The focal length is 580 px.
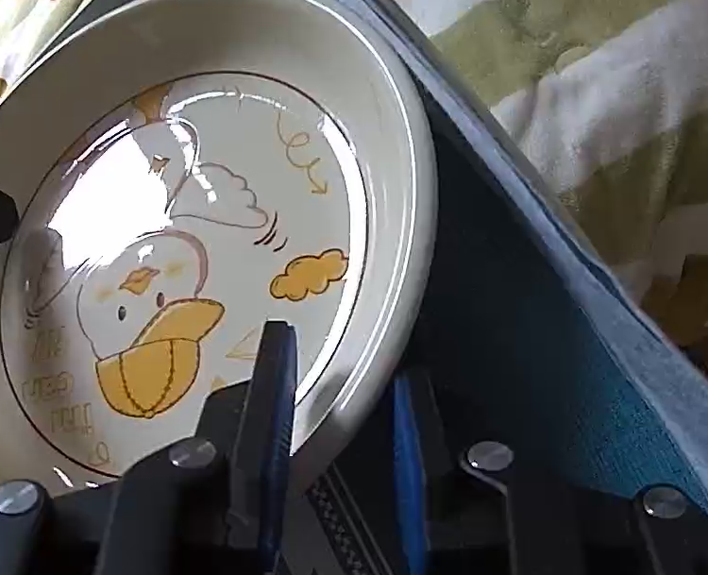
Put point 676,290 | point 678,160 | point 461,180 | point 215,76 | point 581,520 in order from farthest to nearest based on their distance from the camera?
point 676,290 → point 678,160 → point 215,76 → point 461,180 → point 581,520

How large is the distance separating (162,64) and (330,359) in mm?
112

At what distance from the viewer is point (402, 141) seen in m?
0.121

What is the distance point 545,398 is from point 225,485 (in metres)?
0.078

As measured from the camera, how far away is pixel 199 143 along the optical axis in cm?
16.6

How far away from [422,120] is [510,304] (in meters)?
0.048

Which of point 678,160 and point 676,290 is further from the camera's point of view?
point 676,290

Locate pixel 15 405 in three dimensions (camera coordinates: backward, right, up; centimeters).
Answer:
(-15.8, -10.5, -4.1)

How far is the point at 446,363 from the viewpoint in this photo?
0.140m

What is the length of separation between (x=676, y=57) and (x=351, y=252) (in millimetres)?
269

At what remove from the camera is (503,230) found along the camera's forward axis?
13.7cm

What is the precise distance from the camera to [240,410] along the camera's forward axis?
97 millimetres

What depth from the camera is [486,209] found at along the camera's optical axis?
0.457 feet

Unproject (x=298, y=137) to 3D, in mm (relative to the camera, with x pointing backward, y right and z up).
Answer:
(-154, -15, 41)

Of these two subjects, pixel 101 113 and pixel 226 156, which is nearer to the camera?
pixel 226 156

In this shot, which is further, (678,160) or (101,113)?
(678,160)

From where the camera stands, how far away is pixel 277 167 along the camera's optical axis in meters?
0.154

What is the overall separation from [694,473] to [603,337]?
0.129ft

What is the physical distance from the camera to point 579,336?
0.125 m

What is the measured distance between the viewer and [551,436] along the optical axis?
0.411 ft

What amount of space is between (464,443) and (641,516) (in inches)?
1.22

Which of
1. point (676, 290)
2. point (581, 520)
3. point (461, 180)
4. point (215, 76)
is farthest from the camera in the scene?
point (676, 290)

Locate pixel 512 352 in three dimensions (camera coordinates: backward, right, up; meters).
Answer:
(-0.133, 0.037, -0.016)
